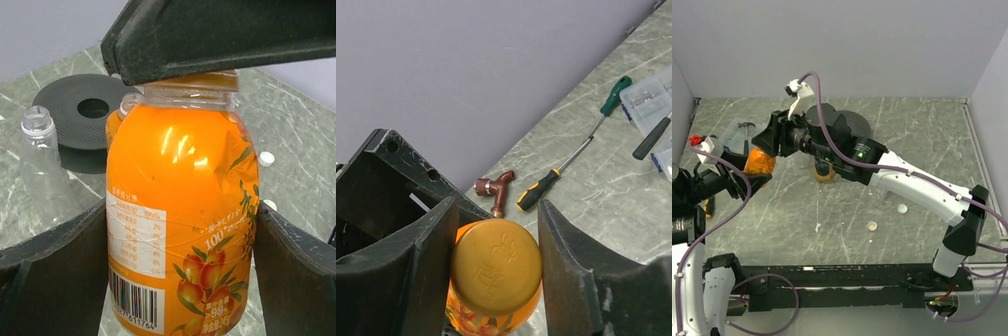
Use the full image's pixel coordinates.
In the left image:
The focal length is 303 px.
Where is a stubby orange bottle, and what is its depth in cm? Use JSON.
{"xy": [179, 210], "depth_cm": 9.7}
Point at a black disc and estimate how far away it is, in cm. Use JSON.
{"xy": [86, 108], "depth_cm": 55.7}
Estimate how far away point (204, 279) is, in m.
0.105
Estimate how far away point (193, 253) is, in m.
0.102
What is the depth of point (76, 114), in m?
0.518
